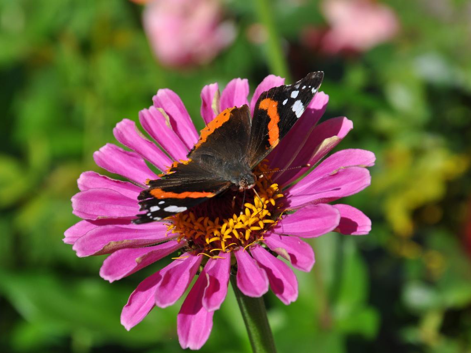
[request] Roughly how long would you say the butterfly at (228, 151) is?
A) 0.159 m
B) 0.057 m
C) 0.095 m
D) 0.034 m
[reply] B
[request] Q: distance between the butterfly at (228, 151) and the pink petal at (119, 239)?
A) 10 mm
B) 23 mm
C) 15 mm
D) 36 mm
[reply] D
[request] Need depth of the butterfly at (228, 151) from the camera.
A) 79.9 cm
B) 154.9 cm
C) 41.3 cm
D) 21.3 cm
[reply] D
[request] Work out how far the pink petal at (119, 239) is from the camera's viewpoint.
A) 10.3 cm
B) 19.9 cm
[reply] B
